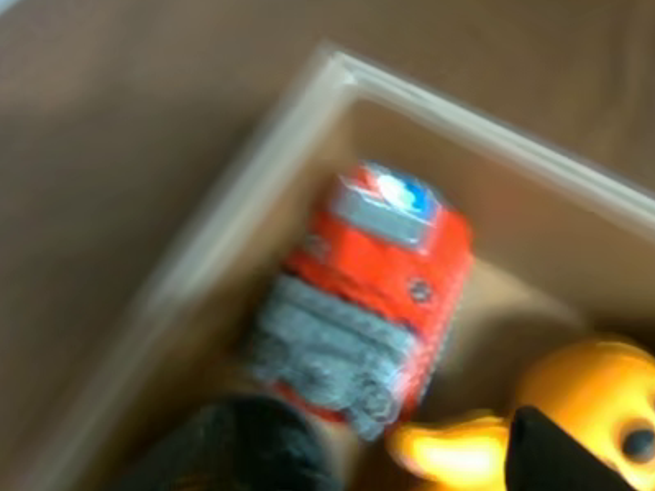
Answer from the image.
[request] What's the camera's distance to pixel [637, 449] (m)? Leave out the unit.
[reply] 0.173
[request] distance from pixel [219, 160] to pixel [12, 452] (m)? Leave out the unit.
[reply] 0.168
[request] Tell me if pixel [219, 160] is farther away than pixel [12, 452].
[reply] Yes.
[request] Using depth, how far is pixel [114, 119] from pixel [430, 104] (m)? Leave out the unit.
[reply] 0.199
